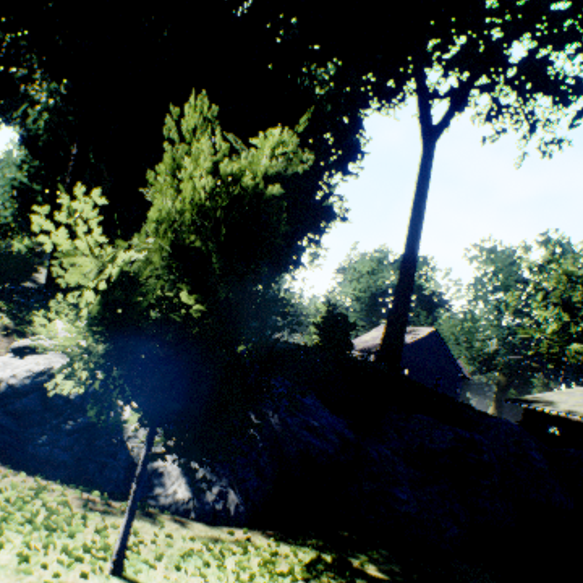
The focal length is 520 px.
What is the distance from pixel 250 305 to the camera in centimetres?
549

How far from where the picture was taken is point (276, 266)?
44.0 meters

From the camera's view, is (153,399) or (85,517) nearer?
(153,399)

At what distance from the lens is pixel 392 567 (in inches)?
310

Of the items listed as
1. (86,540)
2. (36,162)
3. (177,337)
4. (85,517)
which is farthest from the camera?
(36,162)

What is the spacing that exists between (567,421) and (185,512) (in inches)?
1296

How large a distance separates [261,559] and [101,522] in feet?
7.22

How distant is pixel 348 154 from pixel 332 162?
8129 millimetres

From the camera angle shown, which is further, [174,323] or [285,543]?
[285,543]

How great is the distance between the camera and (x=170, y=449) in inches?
185

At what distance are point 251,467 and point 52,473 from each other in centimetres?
330

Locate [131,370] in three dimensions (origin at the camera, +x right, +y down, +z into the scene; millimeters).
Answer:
(-1485, 730, 4578)

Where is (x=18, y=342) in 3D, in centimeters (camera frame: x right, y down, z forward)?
(-518, 96, 911)

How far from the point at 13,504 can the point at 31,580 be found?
1868 mm

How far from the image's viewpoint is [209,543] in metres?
6.72

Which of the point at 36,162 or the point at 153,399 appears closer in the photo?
the point at 153,399

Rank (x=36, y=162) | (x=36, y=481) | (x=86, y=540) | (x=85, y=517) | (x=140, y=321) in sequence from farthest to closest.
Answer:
(x=36, y=162), (x=36, y=481), (x=85, y=517), (x=86, y=540), (x=140, y=321)

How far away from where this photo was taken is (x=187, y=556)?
19.8 feet

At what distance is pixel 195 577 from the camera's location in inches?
221

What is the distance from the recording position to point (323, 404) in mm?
11521

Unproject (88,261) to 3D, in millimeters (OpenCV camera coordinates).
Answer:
(-2003, -289, 4880)

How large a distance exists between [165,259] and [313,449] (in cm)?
590

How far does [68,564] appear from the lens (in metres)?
4.95
